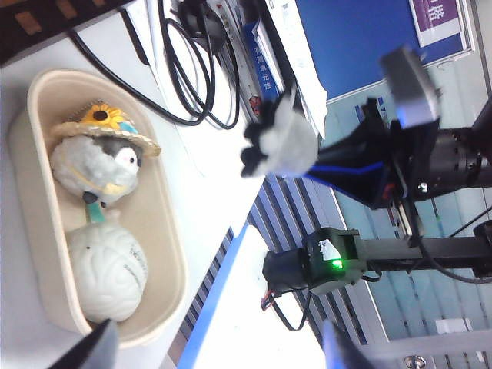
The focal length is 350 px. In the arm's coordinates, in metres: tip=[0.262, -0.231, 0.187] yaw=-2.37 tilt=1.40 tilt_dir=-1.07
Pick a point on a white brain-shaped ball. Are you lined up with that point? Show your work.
White brain-shaped ball: at (106, 270)
Where the gripper would land if lowered straight down: left of the image
Gap right in the image ≈ 0.044 m
Gap up in the image ≈ 0.071 m
Image right, in the arm's axes = (cos(yaw), sin(yaw)) = (cos(-2.37), sin(-2.37)) = (-0.717, -0.697)
Image up, in the arm's axes = (-sin(yaw), cos(yaw)) = (0.697, -0.717)
Move = gap right · image right + gap up · image up = 0.044 · (-0.717, -0.697) + 0.071 · (0.697, -0.717) = (0.018, -0.082) m
Goal = tip + move = (0.262, -0.231) + (0.018, -0.082) = (0.280, -0.313) m
Distance to move = √(0.018² + (-0.082)²) = 0.084 m
Lined up (within 0.02 m)? 0.084 ≥ 0.02, so no
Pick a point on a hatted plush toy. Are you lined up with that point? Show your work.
Hatted plush toy: at (96, 157)
Where the gripper would land if lowered straight down: left of the image
Gap right in the image ≈ 0.004 m
Gap up in the image ≈ 0.132 m
Image right, in the arm's axes = (cos(yaw), sin(yaw)) = (cos(-2.37), sin(-2.37)) = (-0.717, -0.697)
Image up, in the arm's axes = (-sin(yaw), cos(yaw)) = (0.697, -0.717)
Move = gap right · image right + gap up · image up = 0.004 · (-0.717, -0.697) + 0.132 · (0.697, -0.717) = (0.089, -0.097) m
Goal = tip + move = (0.262, -0.231) + (0.089, -0.097) = (0.351, -0.328) m
Distance to move = √(0.089² + (-0.097)²) = 0.132 m
Lined up (within 0.02 m)? 0.132 ≥ 0.02, so no
